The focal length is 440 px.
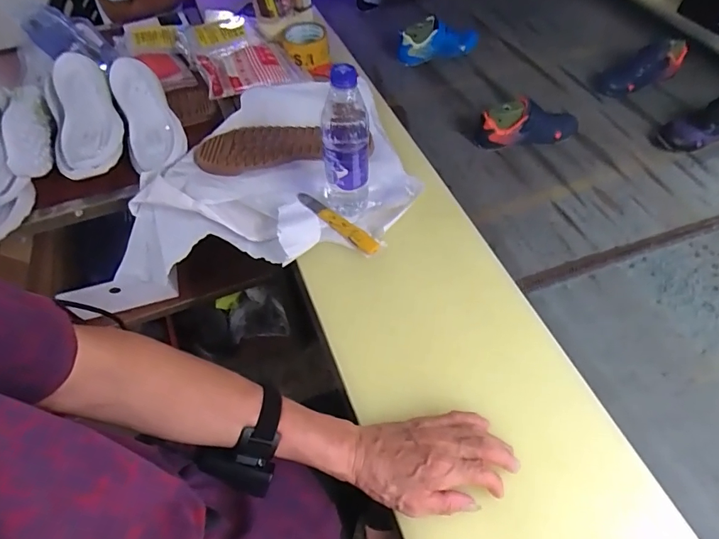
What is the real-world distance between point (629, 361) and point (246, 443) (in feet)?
1.65

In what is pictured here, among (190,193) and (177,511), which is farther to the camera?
(190,193)

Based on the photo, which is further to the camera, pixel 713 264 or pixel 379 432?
pixel 713 264

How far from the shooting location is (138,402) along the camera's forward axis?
1.222 ft

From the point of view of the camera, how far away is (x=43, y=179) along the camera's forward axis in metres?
0.71

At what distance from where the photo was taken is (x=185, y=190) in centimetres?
61.0

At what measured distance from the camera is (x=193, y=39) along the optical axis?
2.854 feet

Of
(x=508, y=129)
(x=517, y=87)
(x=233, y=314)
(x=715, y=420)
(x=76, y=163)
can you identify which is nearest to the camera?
(x=715, y=420)

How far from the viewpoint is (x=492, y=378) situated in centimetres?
54.1

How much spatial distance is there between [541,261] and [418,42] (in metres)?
0.54

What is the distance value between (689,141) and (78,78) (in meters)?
1.11

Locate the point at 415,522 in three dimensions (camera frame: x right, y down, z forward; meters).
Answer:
(0.058, 0.259, 0.453)

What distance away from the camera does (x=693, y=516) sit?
505mm

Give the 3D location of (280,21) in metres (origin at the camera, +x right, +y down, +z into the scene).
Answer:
(-0.155, -0.486, 0.867)

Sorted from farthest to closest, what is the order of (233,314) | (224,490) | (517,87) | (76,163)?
1. (233,314)
2. (517,87)
3. (76,163)
4. (224,490)

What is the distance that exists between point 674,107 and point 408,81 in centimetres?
61.4

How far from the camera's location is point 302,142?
0.73 metres

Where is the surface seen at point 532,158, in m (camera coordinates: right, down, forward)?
(0.302, -0.193, 0.772)

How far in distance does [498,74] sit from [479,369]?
0.68 metres

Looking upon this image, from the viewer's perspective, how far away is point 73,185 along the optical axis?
733 millimetres

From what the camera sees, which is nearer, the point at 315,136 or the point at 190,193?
the point at 190,193

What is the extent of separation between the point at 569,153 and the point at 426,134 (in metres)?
0.27

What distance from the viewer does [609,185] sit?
766 mm
